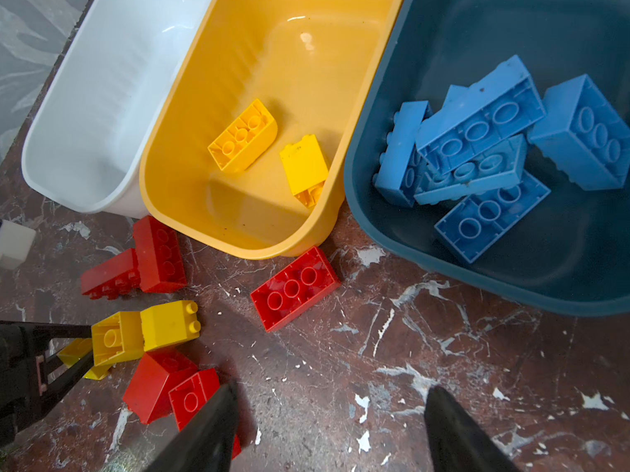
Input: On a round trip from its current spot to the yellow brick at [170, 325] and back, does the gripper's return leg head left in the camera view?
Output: no
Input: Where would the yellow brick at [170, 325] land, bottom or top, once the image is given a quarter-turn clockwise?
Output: top
